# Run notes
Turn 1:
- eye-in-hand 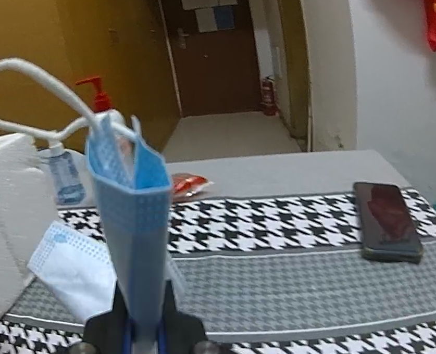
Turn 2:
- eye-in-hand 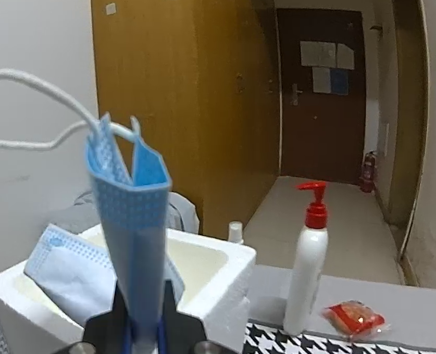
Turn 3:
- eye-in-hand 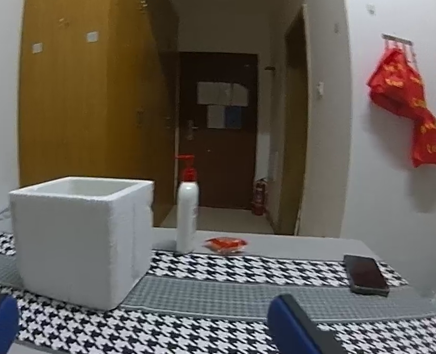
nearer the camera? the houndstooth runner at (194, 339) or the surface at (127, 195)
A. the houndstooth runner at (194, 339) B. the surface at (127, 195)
A
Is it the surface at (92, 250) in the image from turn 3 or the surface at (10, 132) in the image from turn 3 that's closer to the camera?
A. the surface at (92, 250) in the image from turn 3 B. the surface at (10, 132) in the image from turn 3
A
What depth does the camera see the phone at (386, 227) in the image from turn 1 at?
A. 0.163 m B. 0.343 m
B
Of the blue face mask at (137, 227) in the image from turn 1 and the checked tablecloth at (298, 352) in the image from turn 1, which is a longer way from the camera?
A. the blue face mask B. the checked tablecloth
B
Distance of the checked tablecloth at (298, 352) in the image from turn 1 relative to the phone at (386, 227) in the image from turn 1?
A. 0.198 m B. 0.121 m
A
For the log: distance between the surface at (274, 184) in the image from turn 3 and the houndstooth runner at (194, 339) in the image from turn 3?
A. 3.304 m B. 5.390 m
A
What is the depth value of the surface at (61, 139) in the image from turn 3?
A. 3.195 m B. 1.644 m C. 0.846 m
B
